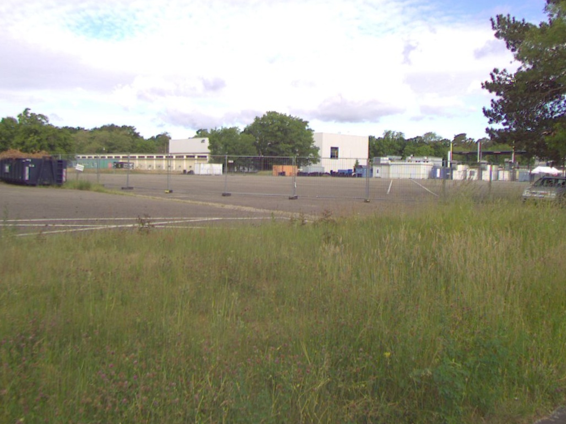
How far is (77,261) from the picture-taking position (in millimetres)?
5839

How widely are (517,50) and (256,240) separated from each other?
22590 millimetres

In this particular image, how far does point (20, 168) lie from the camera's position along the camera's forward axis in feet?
98.1

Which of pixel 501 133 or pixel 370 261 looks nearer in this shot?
pixel 370 261

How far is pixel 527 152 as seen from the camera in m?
30.7

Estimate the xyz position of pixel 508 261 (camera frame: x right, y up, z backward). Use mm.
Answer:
(2299, -478, -5794)

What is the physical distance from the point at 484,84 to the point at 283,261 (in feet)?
91.3

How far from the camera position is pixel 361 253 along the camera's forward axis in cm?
692

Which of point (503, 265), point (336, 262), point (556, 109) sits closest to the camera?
point (503, 265)

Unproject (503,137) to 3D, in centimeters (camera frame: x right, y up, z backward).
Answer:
(1197, 395, -3048)

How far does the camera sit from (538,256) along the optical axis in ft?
20.2

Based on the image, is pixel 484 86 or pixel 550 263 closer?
pixel 550 263

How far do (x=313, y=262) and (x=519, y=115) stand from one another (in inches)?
1058

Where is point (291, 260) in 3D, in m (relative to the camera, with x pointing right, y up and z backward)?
(0.09, -0.56, -6.66)

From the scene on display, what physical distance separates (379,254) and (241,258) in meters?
1.85

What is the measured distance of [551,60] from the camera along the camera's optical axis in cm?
2557

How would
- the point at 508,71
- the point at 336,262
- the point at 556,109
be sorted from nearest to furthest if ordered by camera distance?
the point at 336,262 → the point at 508,71 → the point at 556,109

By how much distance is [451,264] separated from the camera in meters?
6.07

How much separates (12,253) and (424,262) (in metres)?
4.41

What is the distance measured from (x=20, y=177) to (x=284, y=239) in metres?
26.7

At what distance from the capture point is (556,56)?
94.0 ft

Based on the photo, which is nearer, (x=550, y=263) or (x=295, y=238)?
(x=550, y=263)

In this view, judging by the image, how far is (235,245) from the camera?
680cm
